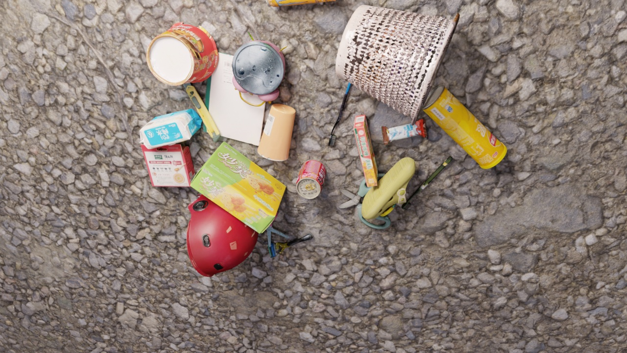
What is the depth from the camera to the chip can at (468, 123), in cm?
101.2
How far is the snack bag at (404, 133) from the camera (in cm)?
106.0
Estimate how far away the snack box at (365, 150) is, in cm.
107.0
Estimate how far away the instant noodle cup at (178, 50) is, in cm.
100.1
